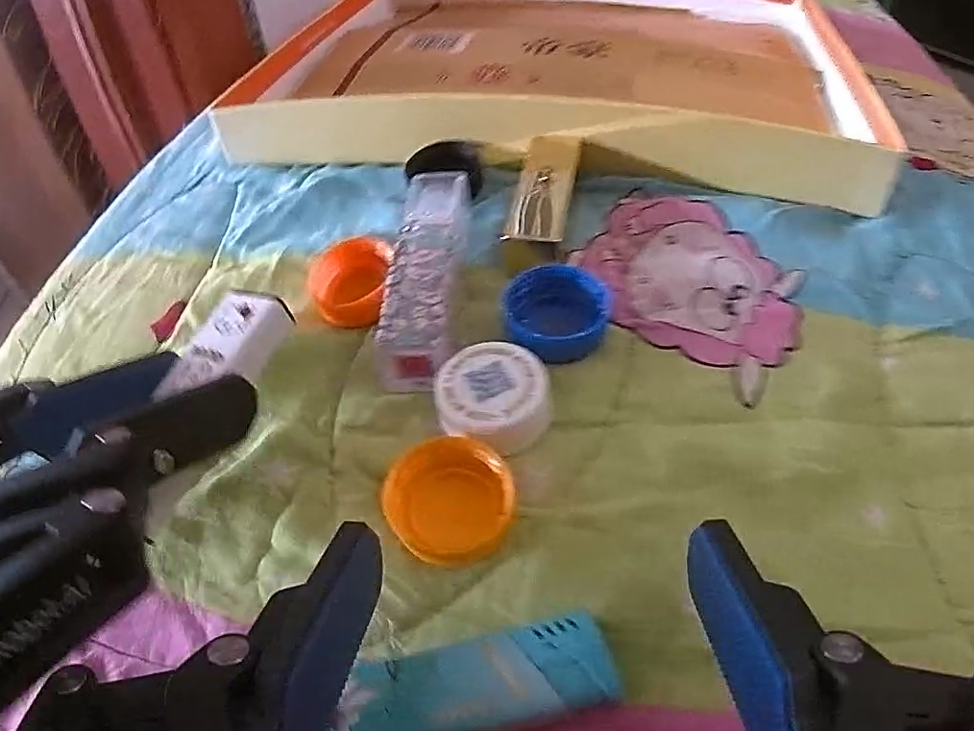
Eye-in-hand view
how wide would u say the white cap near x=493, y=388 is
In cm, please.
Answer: About 3.2 centimeters.
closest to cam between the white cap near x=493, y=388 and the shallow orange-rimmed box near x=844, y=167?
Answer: The closer one is the white cap.
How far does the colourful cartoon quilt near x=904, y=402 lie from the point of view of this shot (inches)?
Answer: The camera is 6.1 inches from the colourful cartoon quilt near x=904, y=402.
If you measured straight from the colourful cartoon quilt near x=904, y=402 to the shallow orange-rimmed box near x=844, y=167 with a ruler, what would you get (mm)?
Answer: Roughly 96 millimeters in a straight line.
